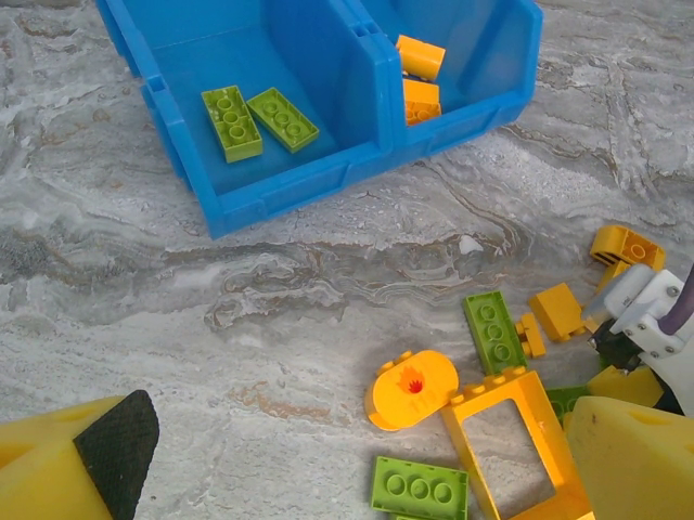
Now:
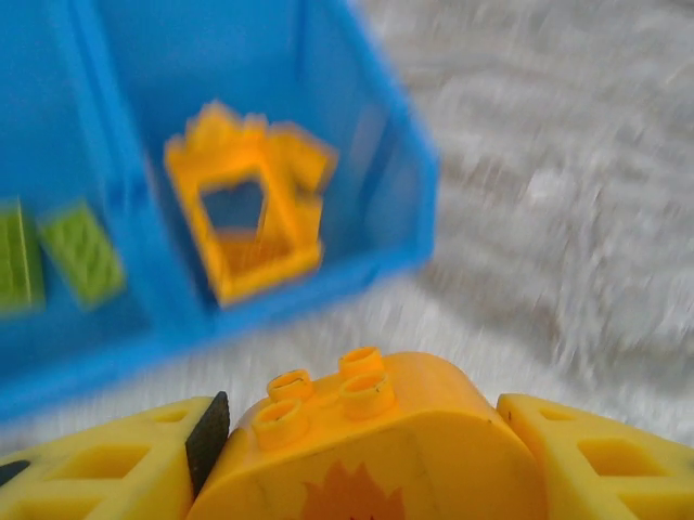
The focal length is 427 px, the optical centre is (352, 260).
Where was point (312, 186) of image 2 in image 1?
[432, 70]
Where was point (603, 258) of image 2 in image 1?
[636, 121]
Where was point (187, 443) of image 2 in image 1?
on the gripper
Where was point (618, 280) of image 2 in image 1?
[649, 134]
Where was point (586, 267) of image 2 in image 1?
[625, 126]
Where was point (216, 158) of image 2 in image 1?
hidden
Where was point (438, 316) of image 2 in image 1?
[530, 159]
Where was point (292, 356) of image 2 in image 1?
[437, 185]
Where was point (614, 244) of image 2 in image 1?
[641, 112]
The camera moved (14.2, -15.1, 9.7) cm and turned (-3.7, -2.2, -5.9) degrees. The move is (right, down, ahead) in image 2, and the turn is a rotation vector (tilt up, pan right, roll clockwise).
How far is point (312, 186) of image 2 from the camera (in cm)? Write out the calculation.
Match in image 1: (432, 70)
Lens distortion: small
With the camera's turn undone = (432, 70) rotated by (3.7, 2.2, 5.9) degrees = (473, 45)
Disparity in x = 473 − 312 = 161 px
Pixels from centre = 473 − 352 = 121 px
Depth = (focal length × move right − pixels from centre × move ahead) ÷ disparity = (427 × 14.2 − 121 × 9.7) ÷ 161 = (6063.4 − 1173.7) ÷ 161 = 4889.7 ÷ 161 = 30.4 cm
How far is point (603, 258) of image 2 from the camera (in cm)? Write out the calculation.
Match in image 1: (636, 121)
Lens distortion: small
With the camera's turn undone = (636, 121) rotated by (3.7, 2.2, 5.9) degrees = (682, 118)
Disparity in y = 118 − 258 = -140 px
Pixels from centre = 118 − 260 = -142 px
Depth = (focal length × move down − pixels from centre × move ahead) ÷ disparity = (427 × (-15.1) − (-142) × 9.7) ÷ (-140) = (-6447.7 − (-1377.4)) ÷ (-140) = -5070.3 ÷ (-140) = 36.2 cm
